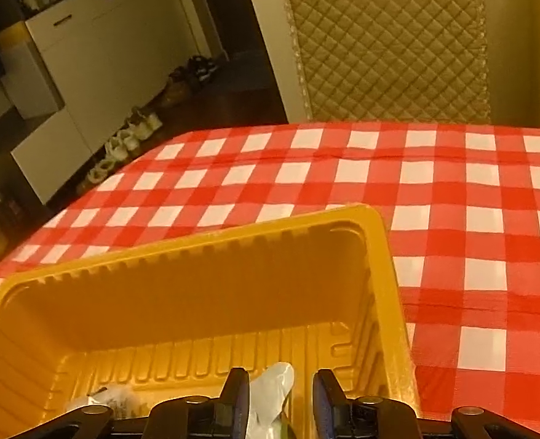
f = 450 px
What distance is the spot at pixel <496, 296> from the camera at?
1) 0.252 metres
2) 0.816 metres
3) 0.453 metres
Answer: 1
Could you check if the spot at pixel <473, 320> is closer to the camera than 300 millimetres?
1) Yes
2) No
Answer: 1
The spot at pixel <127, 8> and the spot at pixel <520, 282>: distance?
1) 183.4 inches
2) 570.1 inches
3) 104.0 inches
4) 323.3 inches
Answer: 3
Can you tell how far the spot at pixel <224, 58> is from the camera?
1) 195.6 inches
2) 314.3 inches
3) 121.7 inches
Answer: 3
